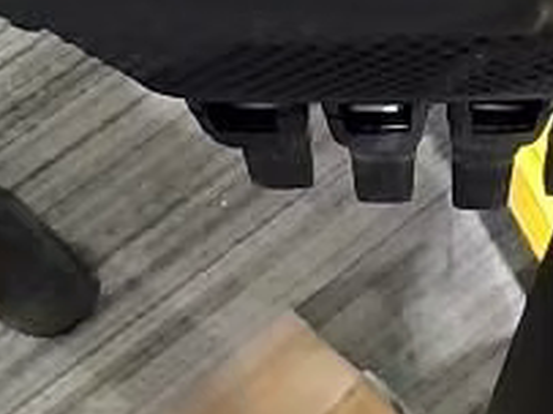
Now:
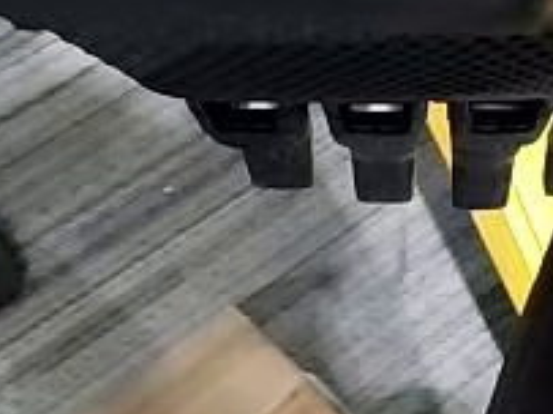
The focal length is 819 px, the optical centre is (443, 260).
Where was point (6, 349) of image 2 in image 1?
[87, 361]
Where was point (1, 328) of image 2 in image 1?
[80, 341]
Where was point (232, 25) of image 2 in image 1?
on the gripper
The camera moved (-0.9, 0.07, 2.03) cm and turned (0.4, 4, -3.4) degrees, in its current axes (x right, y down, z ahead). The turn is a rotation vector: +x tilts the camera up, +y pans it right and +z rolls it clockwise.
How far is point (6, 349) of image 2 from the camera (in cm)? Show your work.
Same point in image 1: (87, 361)
Lens distortion: small
With the camera's turn undone = (87, 361) rotated by (-0.4, -4, 3.4) degrees = (11, 347)
Parallax in x = 11 - 6 = 5 px, too small to triangulate
Depth by eye ≈ 54.5 cm
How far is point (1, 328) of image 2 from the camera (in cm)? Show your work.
Same point in image 1: (80, 341)
Lens distortion: small
With the camera's turn undone = (80, 341) rotated by (-0.4, -4, 3.4) degrees = (4, 326)
Parallax in x = 4 - 1 = 3 px, too small to triangulate
Depth by eye ≈ 54.2 cm
